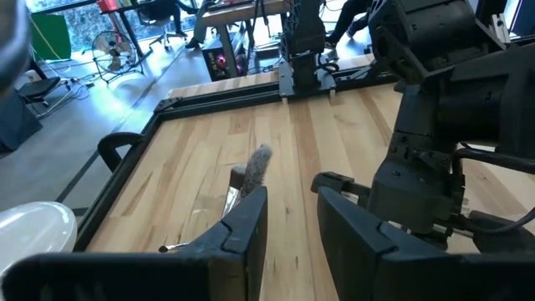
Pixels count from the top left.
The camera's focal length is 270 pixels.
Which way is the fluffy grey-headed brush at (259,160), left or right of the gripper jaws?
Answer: left
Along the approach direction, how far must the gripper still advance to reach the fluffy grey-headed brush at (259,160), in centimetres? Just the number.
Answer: 15.3
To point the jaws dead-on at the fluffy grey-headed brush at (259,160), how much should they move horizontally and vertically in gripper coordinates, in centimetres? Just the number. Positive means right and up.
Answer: (-2.0, -4.3)
